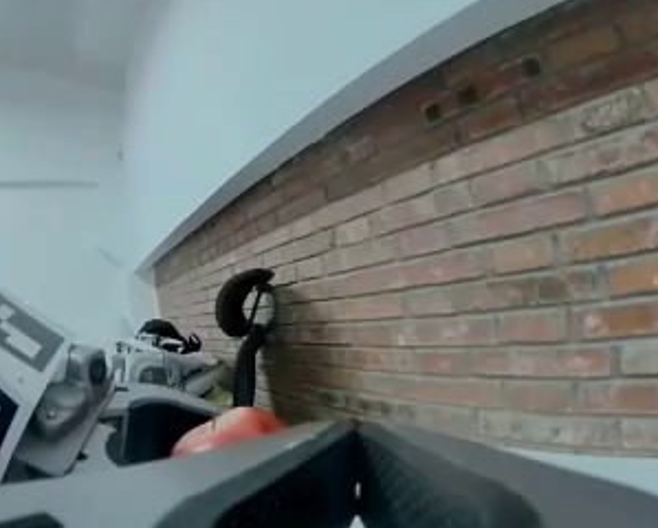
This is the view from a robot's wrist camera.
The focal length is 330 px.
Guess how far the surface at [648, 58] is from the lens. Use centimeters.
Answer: It's roughly 27.5 cm from the lens.
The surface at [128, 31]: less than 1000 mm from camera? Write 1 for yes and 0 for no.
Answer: 0
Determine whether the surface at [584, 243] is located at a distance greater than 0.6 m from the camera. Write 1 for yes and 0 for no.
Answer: 0
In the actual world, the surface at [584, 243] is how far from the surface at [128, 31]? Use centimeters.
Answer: Just about 273.2 cm.
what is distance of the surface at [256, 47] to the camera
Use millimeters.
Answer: I'd estimate 726 mm.
